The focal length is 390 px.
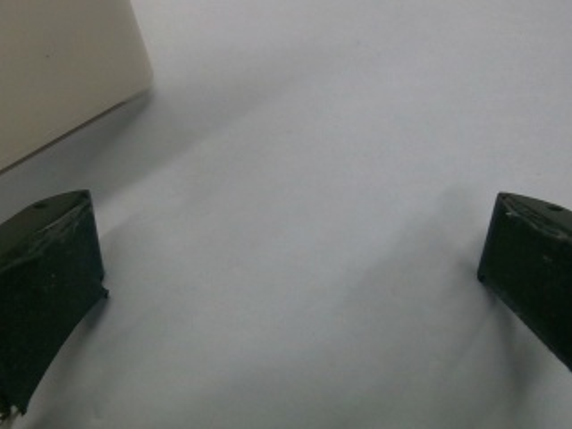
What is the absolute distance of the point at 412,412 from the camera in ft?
0.289

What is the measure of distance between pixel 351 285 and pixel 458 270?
2.9 cm

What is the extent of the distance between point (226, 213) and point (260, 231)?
10mm

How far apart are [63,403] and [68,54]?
0.080 metres

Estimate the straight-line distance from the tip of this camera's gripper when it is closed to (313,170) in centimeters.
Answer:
1.5

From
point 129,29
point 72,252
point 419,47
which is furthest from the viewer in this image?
point 419,47

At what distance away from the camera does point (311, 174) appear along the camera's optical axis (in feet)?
0.360

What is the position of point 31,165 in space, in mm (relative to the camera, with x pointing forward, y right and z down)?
(104, -71, -14)

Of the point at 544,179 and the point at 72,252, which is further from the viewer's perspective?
the point at 544,179

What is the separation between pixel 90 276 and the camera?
79mm

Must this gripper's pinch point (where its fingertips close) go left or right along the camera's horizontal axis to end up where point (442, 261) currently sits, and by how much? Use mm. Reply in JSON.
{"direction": "right", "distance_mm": 37}

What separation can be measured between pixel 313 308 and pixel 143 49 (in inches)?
3.34

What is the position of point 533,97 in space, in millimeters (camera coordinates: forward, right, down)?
(128, 79, -38)

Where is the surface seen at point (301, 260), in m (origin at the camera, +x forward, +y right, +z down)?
(0.100, 0.004, 0.012)

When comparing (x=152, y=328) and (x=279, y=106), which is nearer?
(x=152, y=328)

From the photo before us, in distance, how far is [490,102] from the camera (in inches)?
4.95

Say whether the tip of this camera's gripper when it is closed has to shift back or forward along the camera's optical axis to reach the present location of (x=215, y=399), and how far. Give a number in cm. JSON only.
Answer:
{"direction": "back", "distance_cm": 2.7}

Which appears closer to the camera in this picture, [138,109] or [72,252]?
[72,252]

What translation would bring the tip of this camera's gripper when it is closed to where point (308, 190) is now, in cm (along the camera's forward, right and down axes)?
(-0.4, 0.2, -0.9)

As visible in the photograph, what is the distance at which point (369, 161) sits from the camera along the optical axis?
0.371ft

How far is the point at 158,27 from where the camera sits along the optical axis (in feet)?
0.414

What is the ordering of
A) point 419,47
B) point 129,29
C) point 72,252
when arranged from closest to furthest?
point 72,252 → point 129,29 → point 419,47

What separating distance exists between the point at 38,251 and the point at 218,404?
5.0 cm

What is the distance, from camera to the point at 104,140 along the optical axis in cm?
10.8

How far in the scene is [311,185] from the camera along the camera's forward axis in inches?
4.27

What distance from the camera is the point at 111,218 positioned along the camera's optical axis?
99mm

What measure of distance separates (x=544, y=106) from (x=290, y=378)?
0.376ft
